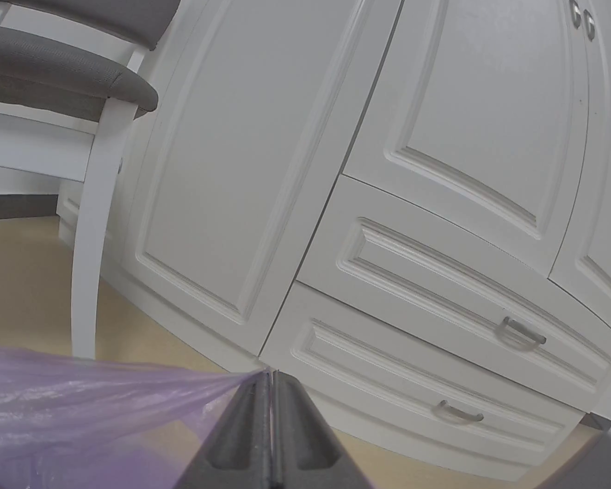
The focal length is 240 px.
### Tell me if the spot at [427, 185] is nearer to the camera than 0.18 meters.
nope

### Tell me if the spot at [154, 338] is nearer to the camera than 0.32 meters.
nope

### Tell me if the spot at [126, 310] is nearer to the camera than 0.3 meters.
nope

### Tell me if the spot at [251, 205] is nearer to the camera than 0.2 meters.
nope

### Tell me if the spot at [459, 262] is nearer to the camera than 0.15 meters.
nope

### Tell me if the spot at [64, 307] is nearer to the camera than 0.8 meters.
yep

